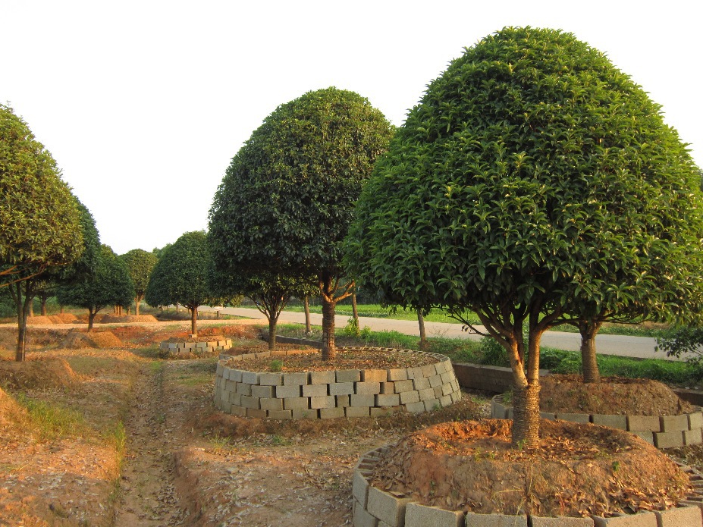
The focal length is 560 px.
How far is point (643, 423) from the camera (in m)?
6.691
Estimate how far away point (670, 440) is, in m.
6.676
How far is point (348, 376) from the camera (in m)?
8.617
